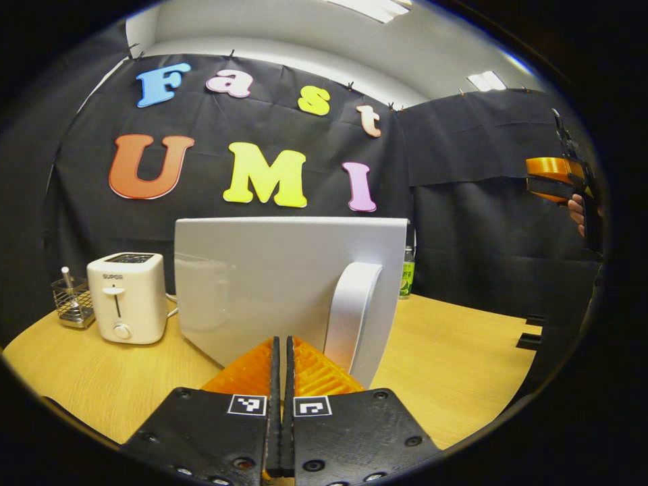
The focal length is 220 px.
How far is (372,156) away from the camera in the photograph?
1067mm

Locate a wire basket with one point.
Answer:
(72, 301)

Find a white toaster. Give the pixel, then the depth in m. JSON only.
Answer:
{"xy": [128, 298], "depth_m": 0.212}

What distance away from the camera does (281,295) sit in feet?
0.525

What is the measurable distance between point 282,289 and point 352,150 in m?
1.035

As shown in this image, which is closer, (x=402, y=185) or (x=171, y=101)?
(x=171, y=101)

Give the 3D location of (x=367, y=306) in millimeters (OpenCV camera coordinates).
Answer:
(26, 41, 116)

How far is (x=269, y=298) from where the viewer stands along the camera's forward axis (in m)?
0.165

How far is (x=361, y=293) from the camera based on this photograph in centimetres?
11.8

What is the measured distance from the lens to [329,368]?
0.097 metres

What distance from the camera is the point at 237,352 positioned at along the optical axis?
0.623ft

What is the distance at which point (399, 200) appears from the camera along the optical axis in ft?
3.814

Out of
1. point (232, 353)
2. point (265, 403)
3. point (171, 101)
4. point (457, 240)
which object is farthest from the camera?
point (457, 240)

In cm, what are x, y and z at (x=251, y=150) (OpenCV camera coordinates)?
(-27.0, -41.2, 73.6)

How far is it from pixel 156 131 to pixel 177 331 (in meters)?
0.772

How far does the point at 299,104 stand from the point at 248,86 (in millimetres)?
273

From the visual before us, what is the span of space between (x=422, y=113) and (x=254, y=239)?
1.516 metres

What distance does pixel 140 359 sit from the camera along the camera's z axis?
0.179m
